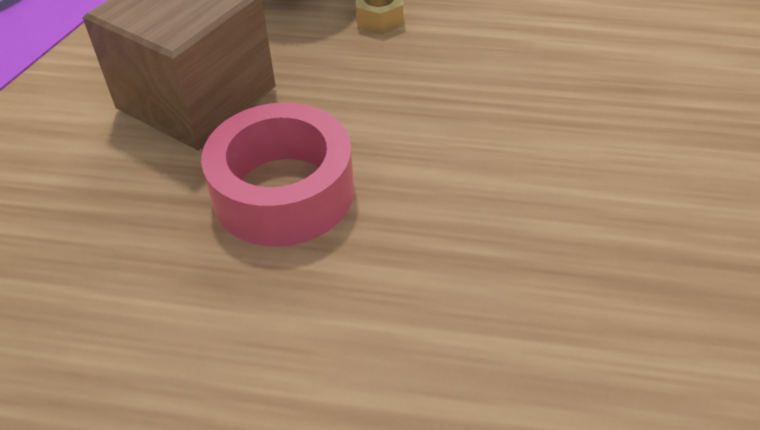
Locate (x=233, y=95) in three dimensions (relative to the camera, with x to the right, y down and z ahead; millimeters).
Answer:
(-52, -43, 273)

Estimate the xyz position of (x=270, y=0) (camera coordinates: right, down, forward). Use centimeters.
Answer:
(-4.8, -9.3, 33.5)

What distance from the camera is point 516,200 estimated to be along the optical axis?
25.2 centimetres

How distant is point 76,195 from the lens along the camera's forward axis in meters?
0.26

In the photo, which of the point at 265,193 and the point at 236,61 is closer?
the point at 265,193

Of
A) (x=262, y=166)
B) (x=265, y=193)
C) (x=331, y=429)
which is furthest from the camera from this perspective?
(x=262, y=166)

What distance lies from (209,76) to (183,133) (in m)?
0.02

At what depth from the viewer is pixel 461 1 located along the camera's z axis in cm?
33.1

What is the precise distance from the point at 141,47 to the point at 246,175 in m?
0.05

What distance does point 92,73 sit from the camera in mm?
303

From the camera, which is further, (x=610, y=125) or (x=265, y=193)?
(x=610, y=125)

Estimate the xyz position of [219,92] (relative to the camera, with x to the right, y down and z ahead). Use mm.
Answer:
(-56, -42, 266)

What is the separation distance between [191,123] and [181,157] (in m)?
0.02

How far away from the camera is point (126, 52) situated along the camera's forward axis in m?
0.26

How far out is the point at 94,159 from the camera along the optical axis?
0.27 meters

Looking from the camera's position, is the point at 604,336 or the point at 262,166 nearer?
the point at 604,336

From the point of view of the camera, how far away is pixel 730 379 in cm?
20.6

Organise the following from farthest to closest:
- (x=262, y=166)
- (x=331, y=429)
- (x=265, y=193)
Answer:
(x=262, y=166), (x=265, y=193), (x=331, y=429)

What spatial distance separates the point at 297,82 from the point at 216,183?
0.08m

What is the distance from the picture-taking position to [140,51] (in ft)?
0.82

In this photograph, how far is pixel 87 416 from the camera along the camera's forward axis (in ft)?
0.67

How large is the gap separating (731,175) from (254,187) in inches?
6.20

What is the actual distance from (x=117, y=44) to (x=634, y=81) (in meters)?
0.19
